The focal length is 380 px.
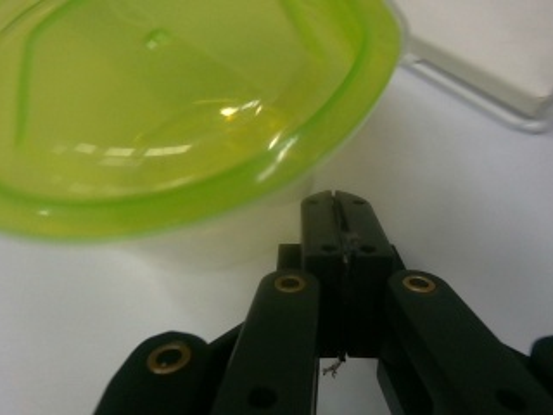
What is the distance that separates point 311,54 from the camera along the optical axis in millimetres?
162

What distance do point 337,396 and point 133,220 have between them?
7.7 cm

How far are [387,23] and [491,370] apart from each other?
15.4cm

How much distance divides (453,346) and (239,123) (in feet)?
0.35

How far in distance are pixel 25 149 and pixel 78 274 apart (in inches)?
2.32

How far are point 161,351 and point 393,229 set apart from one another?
0.09 m

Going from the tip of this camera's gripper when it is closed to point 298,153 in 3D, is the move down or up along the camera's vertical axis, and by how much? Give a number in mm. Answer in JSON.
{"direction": "up", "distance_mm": 27}

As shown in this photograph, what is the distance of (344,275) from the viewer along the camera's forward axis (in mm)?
77

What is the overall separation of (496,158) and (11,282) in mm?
174

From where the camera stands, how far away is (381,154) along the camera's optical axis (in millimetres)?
138

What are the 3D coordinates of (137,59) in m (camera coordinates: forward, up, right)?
(0.173, 0.067, -0.063)

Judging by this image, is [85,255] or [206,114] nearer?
[85,255]

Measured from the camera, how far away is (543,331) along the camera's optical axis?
0.338 ft

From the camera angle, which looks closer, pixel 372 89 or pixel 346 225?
pixel 346 225

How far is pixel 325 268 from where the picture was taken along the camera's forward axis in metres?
0.08

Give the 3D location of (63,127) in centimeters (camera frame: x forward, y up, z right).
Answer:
(15.6, 3.3, -8.7)

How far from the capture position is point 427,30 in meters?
0.15

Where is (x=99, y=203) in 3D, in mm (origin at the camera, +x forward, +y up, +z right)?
(123, 1, -57)

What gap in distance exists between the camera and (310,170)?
0.403 feet

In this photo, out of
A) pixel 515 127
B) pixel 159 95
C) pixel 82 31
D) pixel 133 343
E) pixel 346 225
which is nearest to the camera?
pixel 346 225

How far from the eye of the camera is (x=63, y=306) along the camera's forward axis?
0.405ft

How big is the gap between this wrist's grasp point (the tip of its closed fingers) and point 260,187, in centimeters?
2.5

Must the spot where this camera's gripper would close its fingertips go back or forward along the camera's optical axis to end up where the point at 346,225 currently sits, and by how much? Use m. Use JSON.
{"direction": "back", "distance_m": 0.024}

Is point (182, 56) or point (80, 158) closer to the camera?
point (80, 158)

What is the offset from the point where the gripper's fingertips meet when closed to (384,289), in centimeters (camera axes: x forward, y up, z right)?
(-3.6, -0.8, 0.8)

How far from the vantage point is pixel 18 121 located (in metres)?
0.16

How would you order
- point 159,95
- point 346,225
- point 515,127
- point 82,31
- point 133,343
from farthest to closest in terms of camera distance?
point 82,31 → point 159,95 → point 515,127 → point 133,343 → point 346,225
